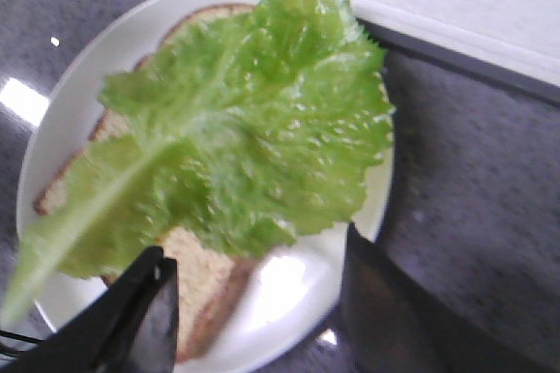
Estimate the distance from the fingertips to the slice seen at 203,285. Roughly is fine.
0.08 metres
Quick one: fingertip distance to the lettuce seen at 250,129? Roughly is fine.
0.07 metres
